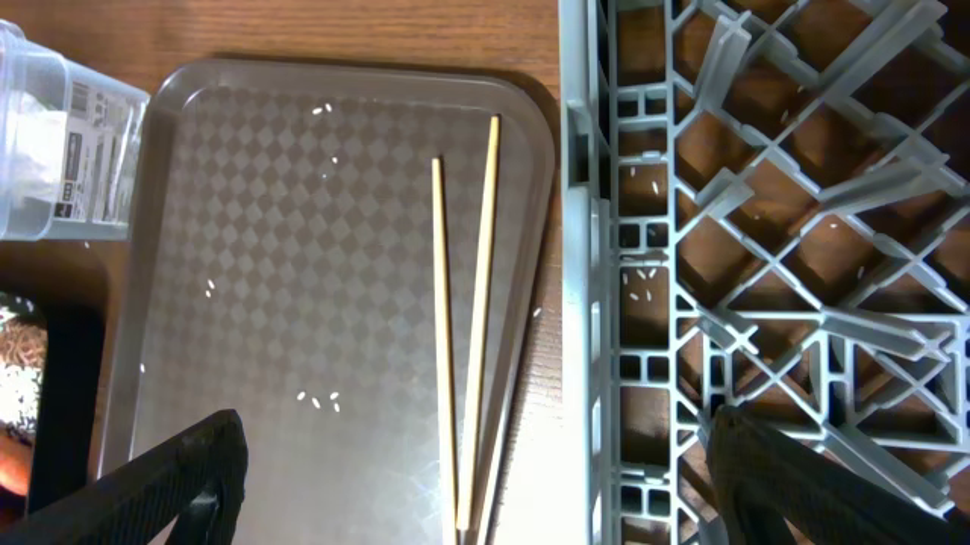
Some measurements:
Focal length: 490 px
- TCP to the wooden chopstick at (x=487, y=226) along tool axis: 196 millimetres
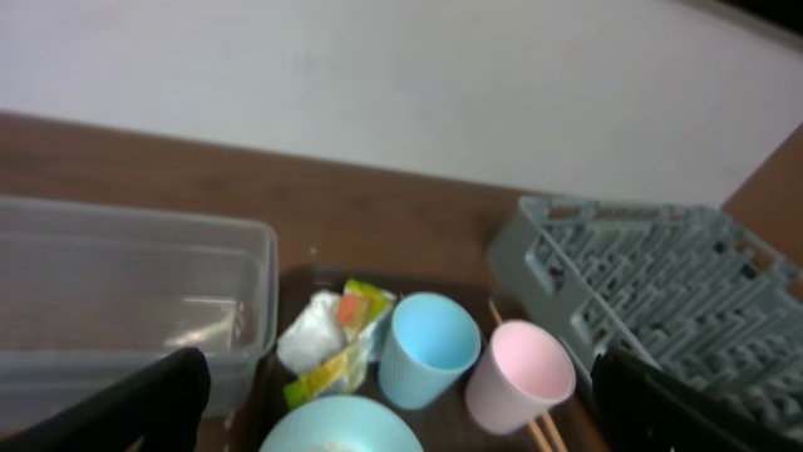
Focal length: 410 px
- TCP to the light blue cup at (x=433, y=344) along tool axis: 216 millimetres
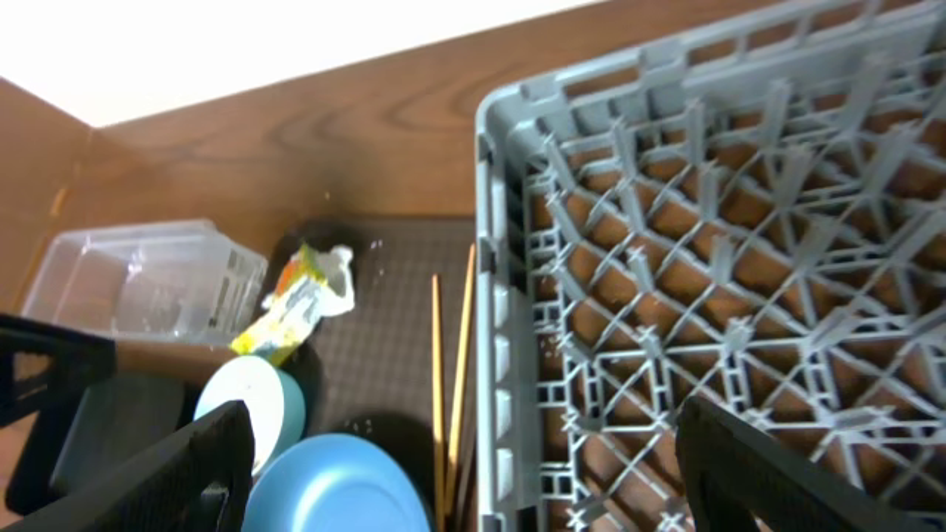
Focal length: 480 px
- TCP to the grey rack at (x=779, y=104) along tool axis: 306 millimetres
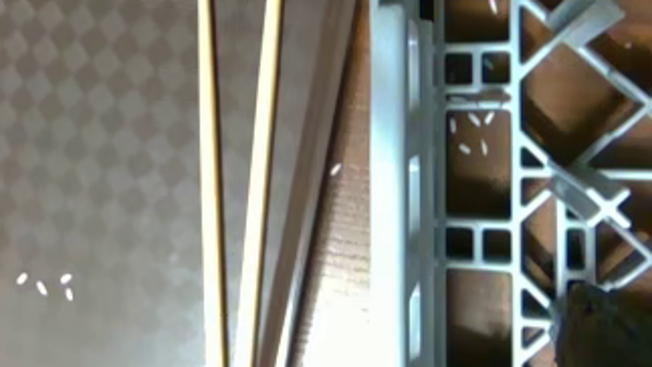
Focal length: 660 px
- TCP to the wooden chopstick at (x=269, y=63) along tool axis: 194 millimetres
